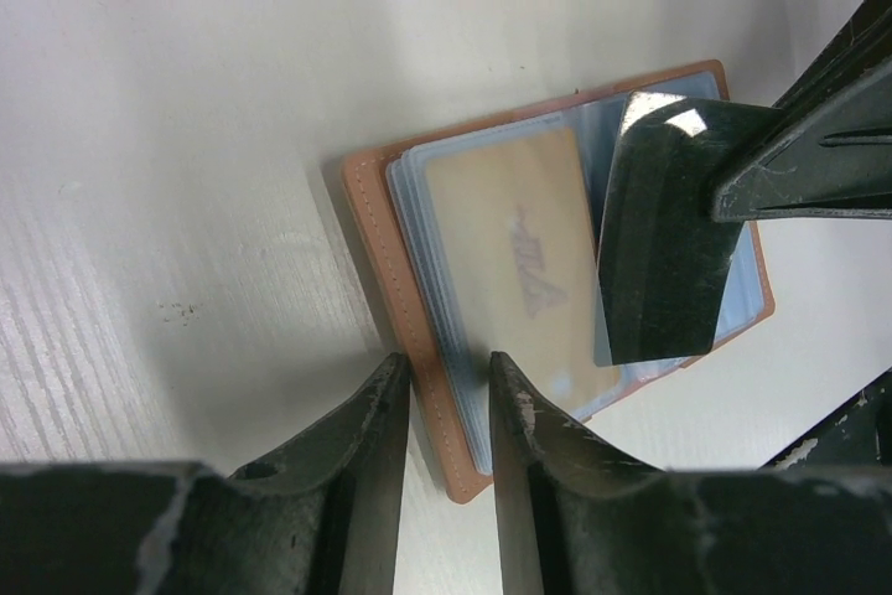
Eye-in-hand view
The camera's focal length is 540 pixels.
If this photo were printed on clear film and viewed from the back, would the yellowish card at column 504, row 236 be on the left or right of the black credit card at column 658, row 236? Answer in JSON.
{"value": "right"}
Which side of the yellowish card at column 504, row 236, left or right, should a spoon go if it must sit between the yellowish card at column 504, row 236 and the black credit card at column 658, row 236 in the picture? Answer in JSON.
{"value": "right"}
